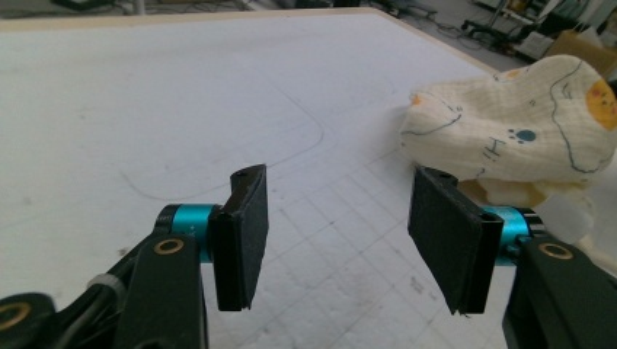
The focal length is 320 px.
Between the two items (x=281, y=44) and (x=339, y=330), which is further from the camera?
(x=281, y=44)

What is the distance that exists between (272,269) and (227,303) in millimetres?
84

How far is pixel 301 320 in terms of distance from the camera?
14.2cm

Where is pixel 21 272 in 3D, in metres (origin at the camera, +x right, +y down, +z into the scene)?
(-0.120, 0.041, 0.131)

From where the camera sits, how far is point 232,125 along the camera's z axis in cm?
23.1

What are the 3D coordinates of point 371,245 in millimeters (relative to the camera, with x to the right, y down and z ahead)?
(36, 40, 181)

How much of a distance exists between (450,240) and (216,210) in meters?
0.059

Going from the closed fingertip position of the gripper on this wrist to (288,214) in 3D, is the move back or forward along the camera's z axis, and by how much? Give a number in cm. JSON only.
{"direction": "forward", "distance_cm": 7.0}

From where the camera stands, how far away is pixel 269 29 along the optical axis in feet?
1.245

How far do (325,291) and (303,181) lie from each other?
0.247ft

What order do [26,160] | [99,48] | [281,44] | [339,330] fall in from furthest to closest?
[281,44] → [99,48] → [26,160] → [339,330]

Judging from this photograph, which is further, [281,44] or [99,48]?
[281,44]

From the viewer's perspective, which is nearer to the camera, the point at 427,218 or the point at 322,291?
the point at 427,218

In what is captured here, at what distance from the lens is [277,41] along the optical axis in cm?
35.8

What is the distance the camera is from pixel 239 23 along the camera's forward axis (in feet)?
1.219

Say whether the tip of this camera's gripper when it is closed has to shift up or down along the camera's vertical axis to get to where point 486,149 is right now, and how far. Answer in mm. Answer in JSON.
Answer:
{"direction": "up", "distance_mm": 24}

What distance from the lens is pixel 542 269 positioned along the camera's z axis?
0.057m

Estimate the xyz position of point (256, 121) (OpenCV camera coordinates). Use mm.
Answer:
(-40, -41, 242)

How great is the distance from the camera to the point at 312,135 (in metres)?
0.243

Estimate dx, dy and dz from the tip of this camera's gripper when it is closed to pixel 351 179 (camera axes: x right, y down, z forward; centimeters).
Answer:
(2.0, -0.4, 10.4)

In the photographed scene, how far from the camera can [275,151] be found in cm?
22.1

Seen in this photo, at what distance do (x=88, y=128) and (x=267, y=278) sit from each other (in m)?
0.150

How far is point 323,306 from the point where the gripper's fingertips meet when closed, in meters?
0.065

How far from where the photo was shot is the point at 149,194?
17.3 cm

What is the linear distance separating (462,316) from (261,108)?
0.196 metres

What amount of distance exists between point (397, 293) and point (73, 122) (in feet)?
0.721

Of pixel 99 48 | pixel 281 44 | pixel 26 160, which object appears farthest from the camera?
pixel 281 44
